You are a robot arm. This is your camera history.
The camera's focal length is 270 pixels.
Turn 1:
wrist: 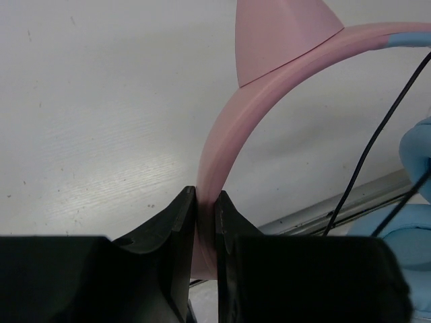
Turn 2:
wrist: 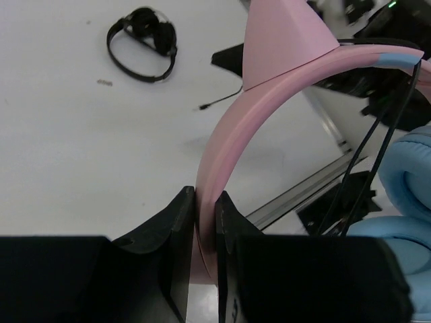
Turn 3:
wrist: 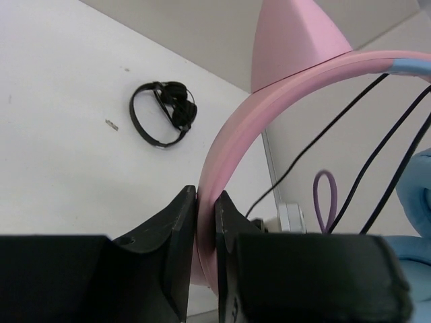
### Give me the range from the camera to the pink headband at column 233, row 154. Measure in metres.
0.113

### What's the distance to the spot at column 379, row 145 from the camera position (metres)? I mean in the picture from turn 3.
0.752

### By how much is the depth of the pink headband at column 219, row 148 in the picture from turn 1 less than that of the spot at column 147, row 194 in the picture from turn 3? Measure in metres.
0.437

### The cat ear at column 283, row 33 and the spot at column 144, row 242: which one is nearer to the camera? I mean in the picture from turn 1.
spot at column 144, row 242

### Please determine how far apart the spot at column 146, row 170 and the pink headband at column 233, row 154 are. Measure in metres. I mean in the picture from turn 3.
0.484

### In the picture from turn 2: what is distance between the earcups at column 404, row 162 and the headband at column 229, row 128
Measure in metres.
0.135

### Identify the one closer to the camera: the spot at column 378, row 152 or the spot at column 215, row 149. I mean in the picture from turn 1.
spot at column 215, row 149

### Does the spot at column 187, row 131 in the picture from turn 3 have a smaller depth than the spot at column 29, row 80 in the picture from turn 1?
no

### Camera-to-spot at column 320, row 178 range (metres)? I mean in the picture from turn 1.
0.407

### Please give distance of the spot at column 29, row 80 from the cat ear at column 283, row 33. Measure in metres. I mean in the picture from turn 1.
0.394

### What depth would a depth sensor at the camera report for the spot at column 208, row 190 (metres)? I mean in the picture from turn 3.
0.118

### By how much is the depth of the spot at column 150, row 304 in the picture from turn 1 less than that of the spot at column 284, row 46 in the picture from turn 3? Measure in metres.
0.050

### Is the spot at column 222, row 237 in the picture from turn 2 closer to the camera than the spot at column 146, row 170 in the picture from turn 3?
yes

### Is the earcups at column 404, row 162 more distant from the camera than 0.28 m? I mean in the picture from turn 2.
no

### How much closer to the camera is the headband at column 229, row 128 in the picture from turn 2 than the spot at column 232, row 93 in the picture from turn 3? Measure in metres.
0.814

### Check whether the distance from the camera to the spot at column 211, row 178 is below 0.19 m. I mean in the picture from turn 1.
yes

